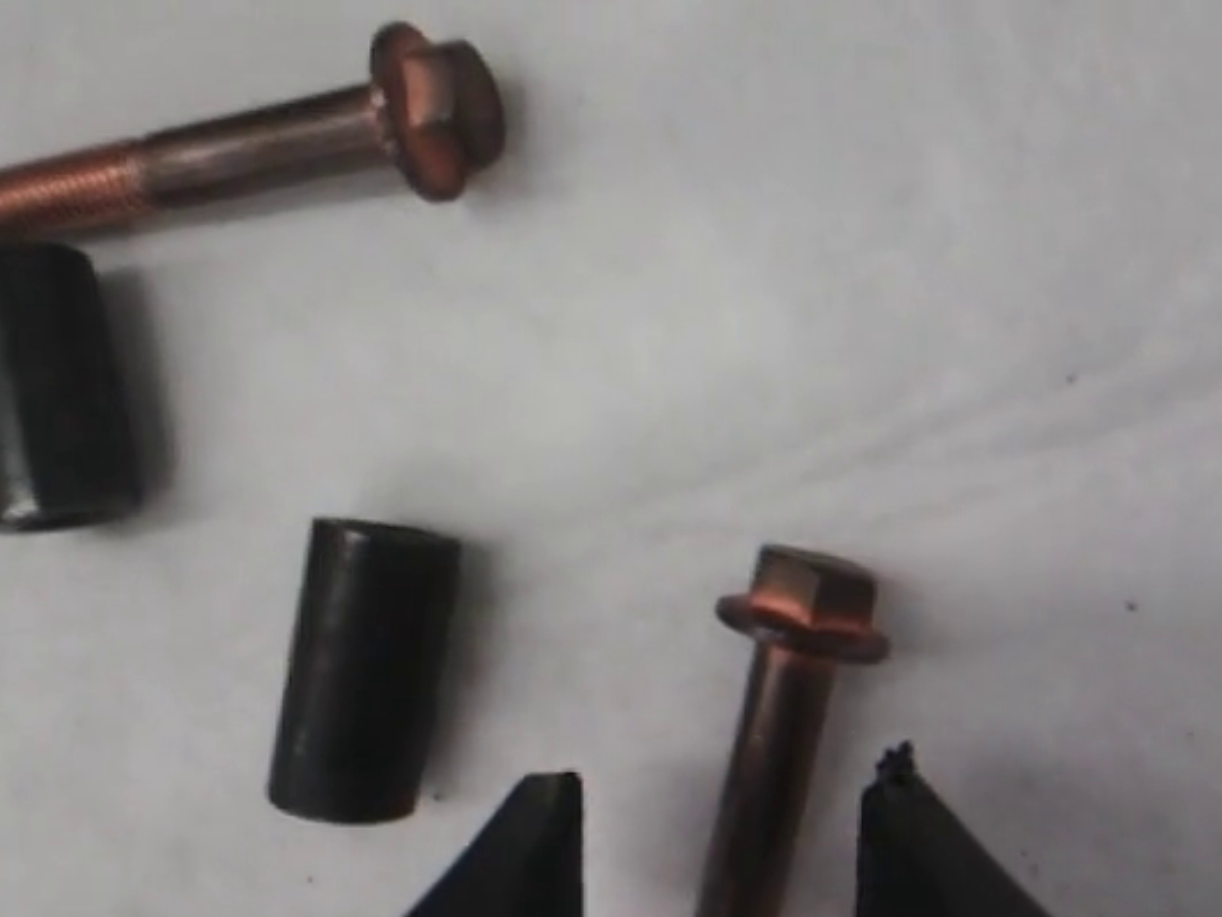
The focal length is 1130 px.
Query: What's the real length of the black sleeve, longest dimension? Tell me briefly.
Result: At full length, the black sleeve measures close to 3.5cm.
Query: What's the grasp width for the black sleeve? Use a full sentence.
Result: To grasp the black sleeve, the gripper must open about 1.8cm.
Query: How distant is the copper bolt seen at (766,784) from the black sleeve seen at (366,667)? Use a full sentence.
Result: From the black sleeve to the copper bolt it is 4.8cm.
